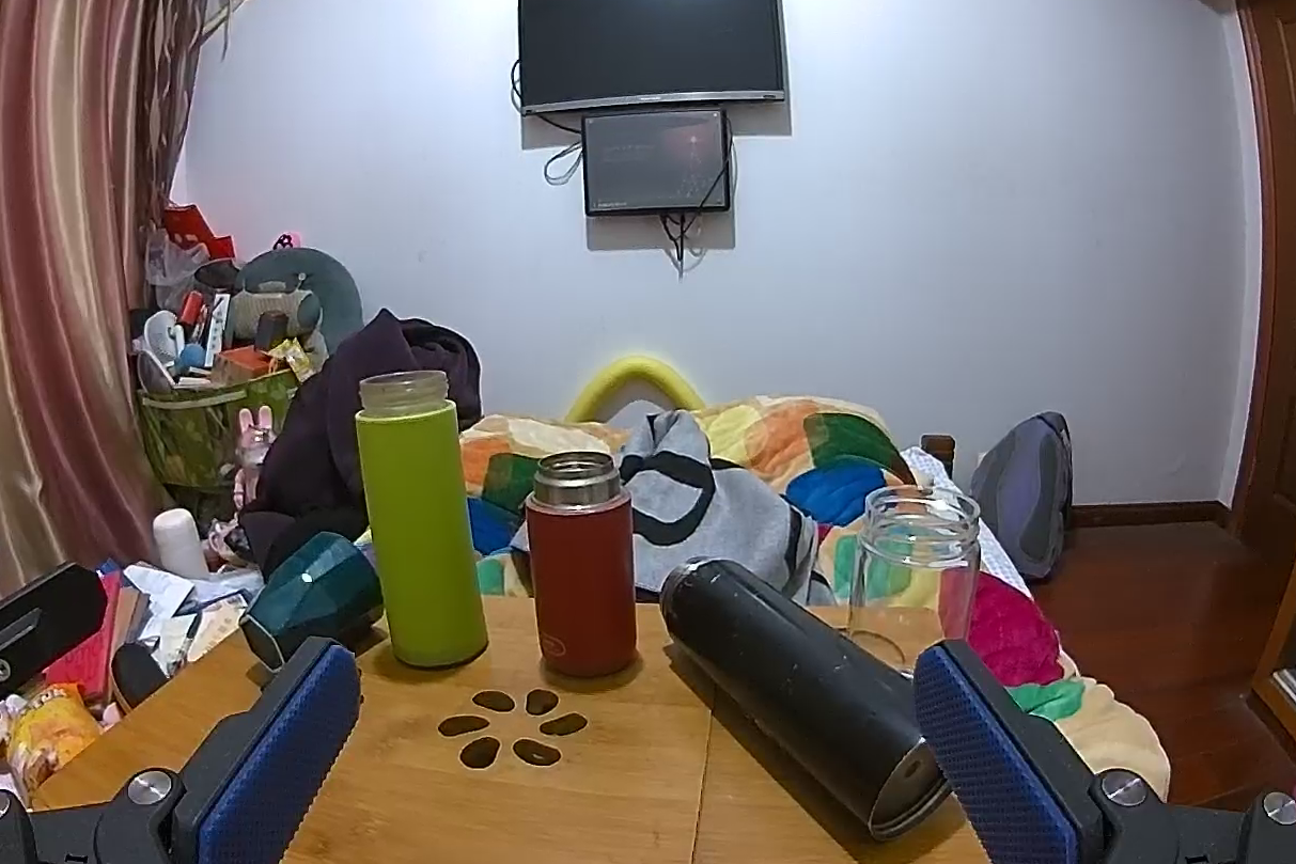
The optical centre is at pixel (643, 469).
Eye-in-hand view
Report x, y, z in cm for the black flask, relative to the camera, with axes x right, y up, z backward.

(7.6, -10.5, -27.9)

